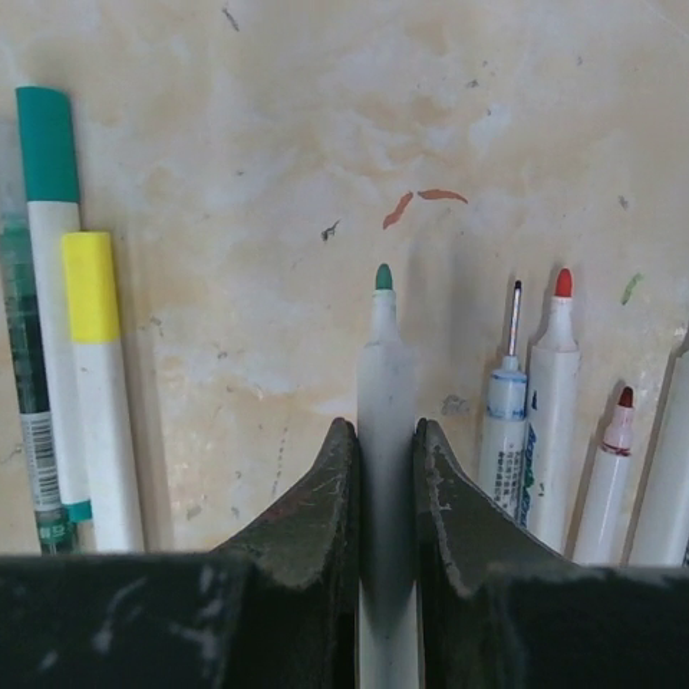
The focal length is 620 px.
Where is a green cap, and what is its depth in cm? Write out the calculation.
Location: (46, 121)
Edges: (42, 87), (53, 200)
Apparent size = sqrt((53 - 42)^2 + (200 - 87)^2) = 114 px
Real size ≈ 3.0 cm
Distance from the camera = focal length * real size / apparent size = 620 * 3.0 / 114 = 16.3 cm
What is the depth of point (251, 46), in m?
0.164
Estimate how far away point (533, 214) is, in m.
0.159
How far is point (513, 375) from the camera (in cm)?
15.8
